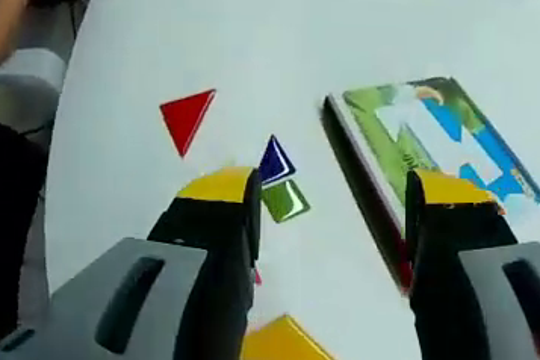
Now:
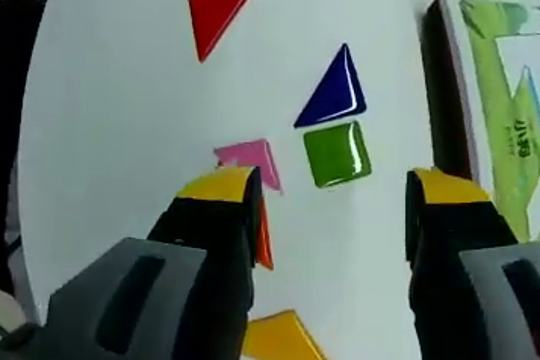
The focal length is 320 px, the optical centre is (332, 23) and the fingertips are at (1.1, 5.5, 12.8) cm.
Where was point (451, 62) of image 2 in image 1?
[344, 130]
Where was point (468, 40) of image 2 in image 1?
[352, 115]
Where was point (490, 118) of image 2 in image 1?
[382, 157]
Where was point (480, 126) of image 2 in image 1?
[375, 162]
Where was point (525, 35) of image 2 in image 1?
[398, 103]
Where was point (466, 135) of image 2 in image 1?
[368, 174]
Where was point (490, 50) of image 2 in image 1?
[371, 118]
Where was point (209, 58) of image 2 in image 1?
[186, 155]
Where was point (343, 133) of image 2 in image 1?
[283, 188]
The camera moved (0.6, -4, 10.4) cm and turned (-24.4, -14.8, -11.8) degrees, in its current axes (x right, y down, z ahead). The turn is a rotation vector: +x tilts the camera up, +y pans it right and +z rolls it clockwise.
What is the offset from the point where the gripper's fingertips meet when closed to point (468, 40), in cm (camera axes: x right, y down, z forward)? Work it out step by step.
Match in image 1: (352, 115)
Lens distortion: too large to triangulate
Depth by eye ≈ 18.8 cm
Right of the camera ≈ 8.5 cm
Down from the camera ≈ 1.1 cm
Offset = (right, down, depth) - fingertips = (8.5, 1.1, 18.8) - (1.1, 5.5, 12.8) = (7.4, -4.4, 6.0) cm
Between the fingers? no
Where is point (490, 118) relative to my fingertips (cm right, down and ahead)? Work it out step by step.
Match in image 1: (382, 157)
Lens distortion: large, but it mostly cancels out here
Corrected for the turn = (382, 157) rotated by (24.4, 14.8, 11.8) degrees = (449, 33)
Parallax in y = 33 - 118 = -85 px
Pixels from centre = 33 - 23 = 10 px
Depth = (focal length × move down - pixels from centre × move ahead) / parallax = (320 × (-4) - 10 × 10.4) / (-85) = (-1280 - 104) / (-85) = -1384 / (-85) = 16.3 cm
Right of the camera ≈ 9.2 cm
Down from the camera ≈ 5.5 cm
Offset = (right, down, depth) - fingertips = (9.2, 5.5, 16.3) - (1.1, 5.5, 12.8) = (8.1, 0.0, 3.5) cm
Between the fingers? no
